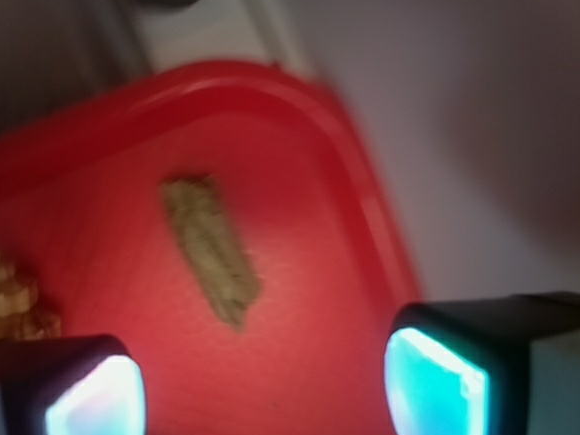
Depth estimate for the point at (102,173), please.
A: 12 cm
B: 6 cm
A
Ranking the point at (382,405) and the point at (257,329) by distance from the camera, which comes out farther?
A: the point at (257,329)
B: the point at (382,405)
B
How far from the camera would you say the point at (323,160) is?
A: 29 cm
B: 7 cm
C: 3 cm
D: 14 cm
D
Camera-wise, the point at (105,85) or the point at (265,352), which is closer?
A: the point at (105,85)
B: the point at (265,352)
A
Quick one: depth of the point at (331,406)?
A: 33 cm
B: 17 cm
B
